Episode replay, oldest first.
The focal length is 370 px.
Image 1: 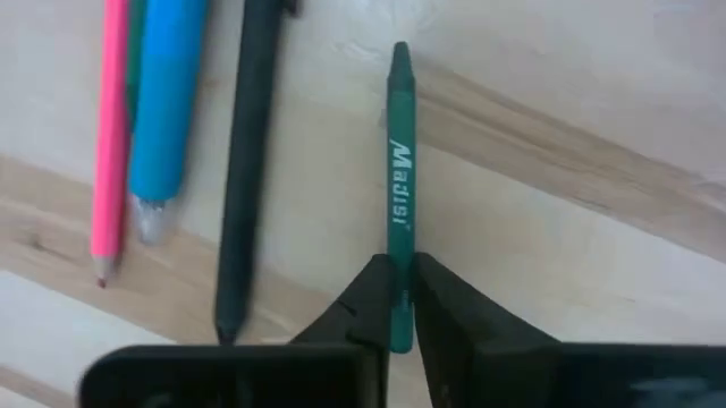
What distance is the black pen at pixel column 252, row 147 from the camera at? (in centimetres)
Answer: 10.2 centimeters.
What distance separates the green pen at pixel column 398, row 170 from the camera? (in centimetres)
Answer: 9.2 centimeters.
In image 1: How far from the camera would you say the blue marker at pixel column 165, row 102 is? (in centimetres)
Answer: 9.9 centimeters.
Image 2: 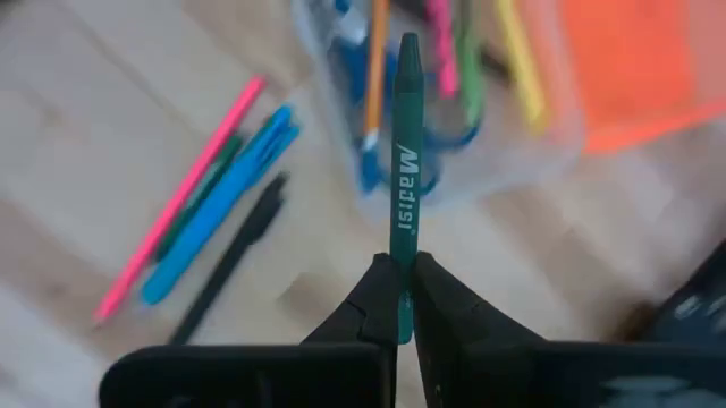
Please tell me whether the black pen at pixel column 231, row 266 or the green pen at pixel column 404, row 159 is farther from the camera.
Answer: The black pen.
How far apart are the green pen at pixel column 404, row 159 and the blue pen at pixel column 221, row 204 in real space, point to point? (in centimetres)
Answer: 14.3 centimeters.
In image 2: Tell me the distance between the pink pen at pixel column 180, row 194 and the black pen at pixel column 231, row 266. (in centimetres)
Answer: 5.0 centimeters.
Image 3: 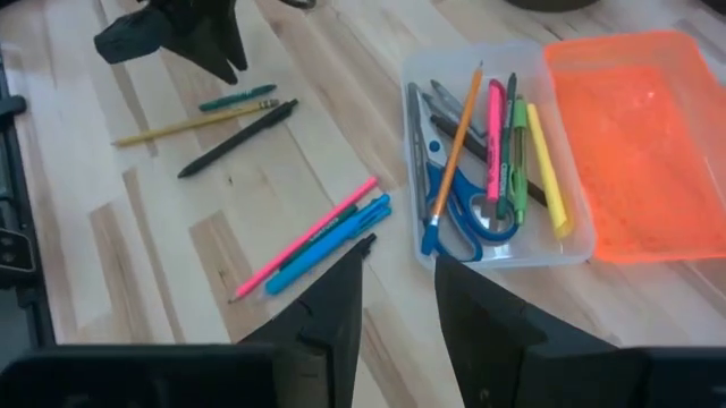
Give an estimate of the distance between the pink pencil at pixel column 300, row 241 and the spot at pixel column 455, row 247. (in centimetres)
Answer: 13.5 centimeters.
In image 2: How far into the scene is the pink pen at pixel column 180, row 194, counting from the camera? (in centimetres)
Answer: 20.5 centimeters.
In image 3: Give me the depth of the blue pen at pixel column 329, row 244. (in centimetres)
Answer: 32.0 centimeters.
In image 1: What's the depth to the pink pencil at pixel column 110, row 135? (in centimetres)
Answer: 10.3 centimeters.
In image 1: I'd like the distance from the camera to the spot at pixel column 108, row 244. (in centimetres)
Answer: 11.1 centimeters.
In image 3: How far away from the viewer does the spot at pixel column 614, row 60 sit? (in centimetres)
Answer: 36.0 centimeters.
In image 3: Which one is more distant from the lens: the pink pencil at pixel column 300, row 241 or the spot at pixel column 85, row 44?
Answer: The spot at pixel column 85, row 44.
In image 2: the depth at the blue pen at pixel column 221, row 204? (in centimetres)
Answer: 20.4 centimeters.
